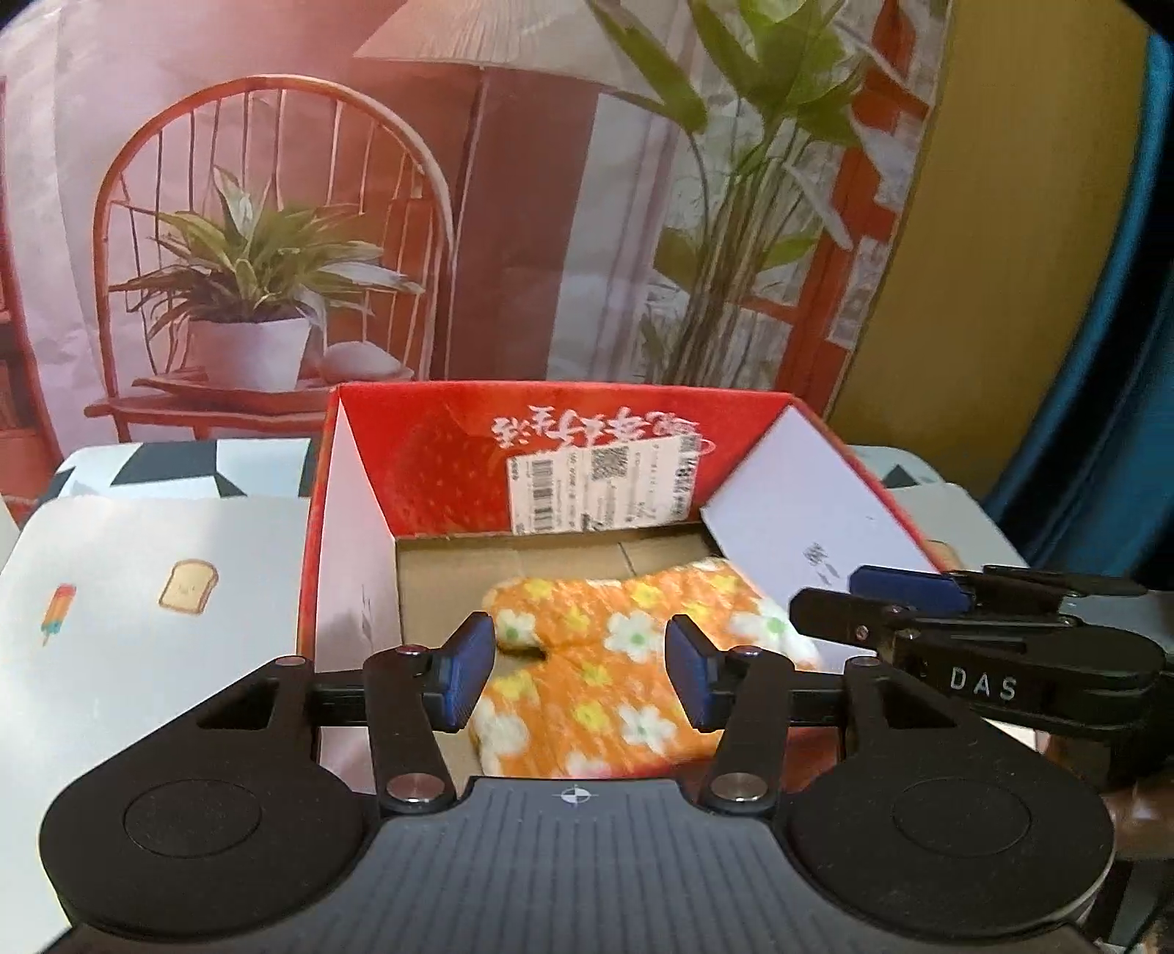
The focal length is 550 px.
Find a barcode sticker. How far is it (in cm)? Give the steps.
Location: (629, 485)
Edges: (509, 497), (694, 477)
Size in the image = √((694 - 509)² + (497 - 477)²) = 186 px
Actual size ≈ 13.1 cm
Depth = focal length · actual size / size in the image = 550 · 13.1 / 186 = 38.7 cm
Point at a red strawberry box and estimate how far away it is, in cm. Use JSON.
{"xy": [450, 488], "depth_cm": 33.6}
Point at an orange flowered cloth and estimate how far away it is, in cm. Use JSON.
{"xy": [596, 710], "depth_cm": 26.9}
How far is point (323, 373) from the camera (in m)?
0.536
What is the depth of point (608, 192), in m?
0.477
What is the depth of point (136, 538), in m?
0.317
